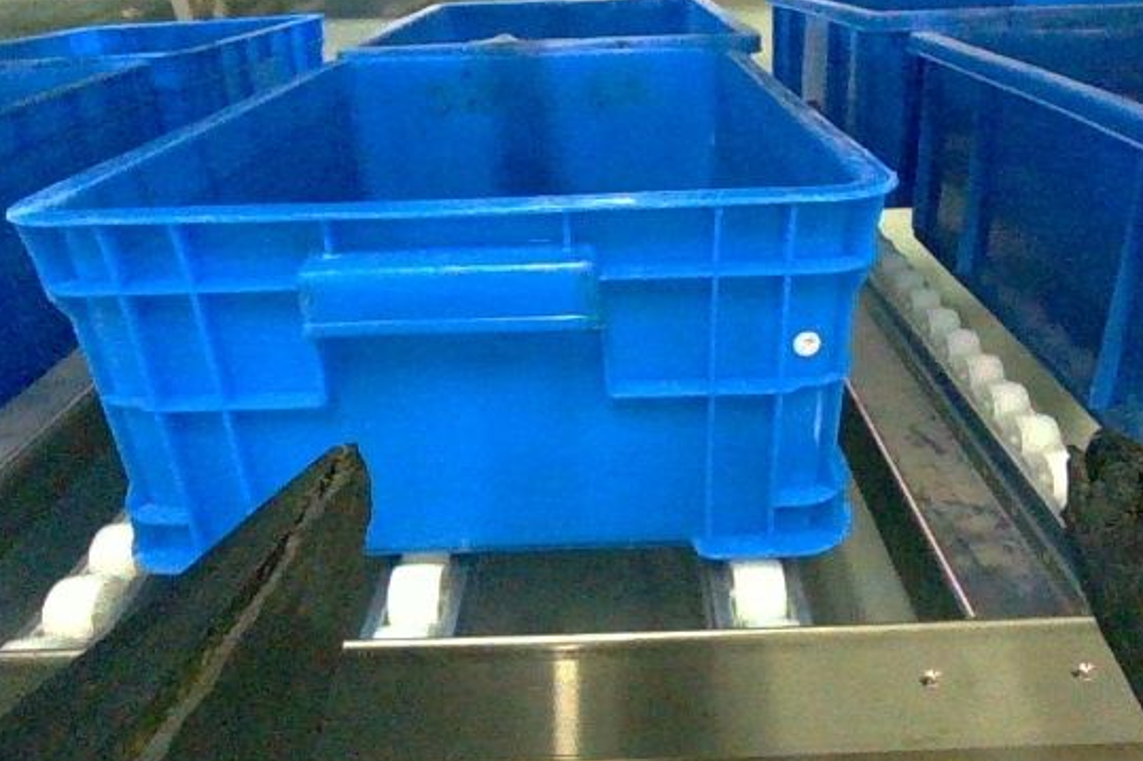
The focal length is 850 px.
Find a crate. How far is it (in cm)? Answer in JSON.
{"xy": [592, 268], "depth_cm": 28.7}
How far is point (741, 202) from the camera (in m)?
0.284
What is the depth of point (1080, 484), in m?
0.099
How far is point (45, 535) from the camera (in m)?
0.438
